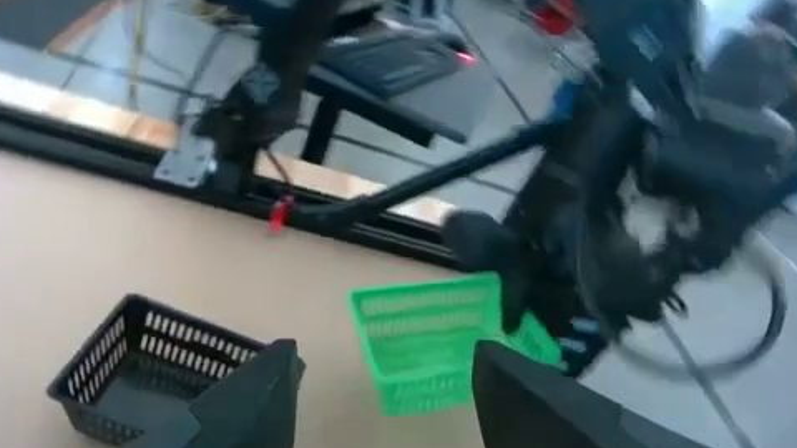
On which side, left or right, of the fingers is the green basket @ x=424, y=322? right
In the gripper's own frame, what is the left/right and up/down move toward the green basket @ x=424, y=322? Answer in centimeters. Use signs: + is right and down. 6.1, 14.1
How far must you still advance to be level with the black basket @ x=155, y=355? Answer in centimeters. 30.8
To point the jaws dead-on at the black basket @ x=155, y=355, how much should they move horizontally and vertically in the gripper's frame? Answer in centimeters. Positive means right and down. -16.8, 17.0
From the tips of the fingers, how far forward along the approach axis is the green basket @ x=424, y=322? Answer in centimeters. 31.5
